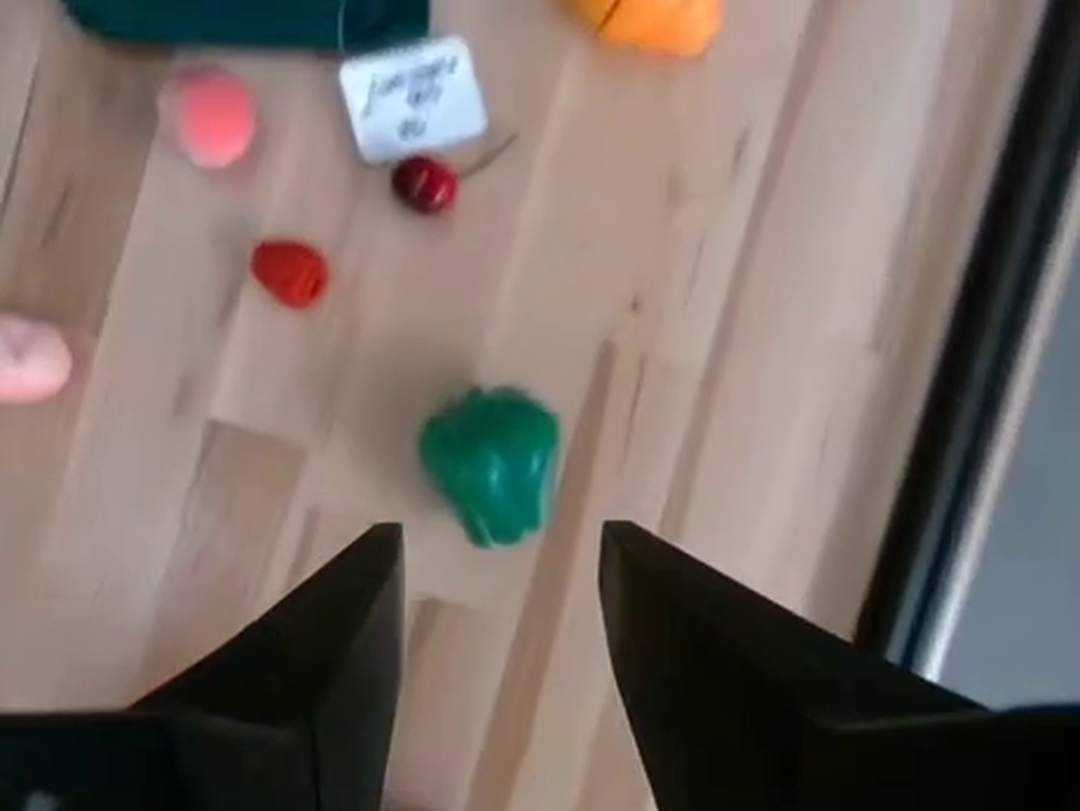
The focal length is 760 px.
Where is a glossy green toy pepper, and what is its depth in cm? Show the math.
Location: (490, 437)
Opposite edges: (460, 399), (544, 524)
Span in the image = √((544 - 460)² + (524 - 399)²) = 151 px
Actual span ≈ 5.2 cm
Distance = focal length × actual span / span in the image = 760 × 5.2 / 151 = 26.2 cm
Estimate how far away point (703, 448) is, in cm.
30.4
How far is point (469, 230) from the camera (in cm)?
28.6
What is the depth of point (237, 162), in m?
0.27
